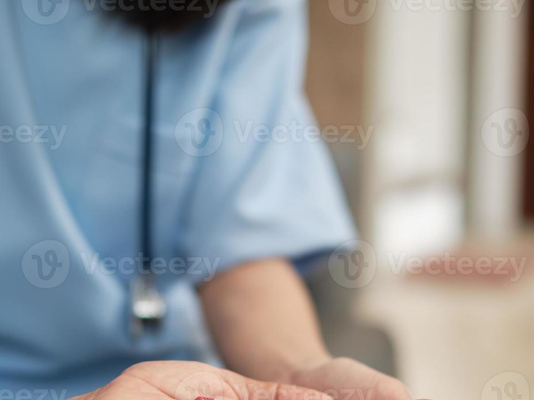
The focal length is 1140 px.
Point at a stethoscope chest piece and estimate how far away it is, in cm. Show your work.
Position in the image: (146, 306)
Opposite edges: (146, 276), (146, 329)
Span in pixels = 329 - 276 = 53 px
Actual span ≈ 2.9 cm
Depth = focal length * actual span / span in pixels = 1140 * 2.9 / 53 = 62.4 cm
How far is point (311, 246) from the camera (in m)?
0.688
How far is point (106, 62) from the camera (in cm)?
61.3
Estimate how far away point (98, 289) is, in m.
0.612
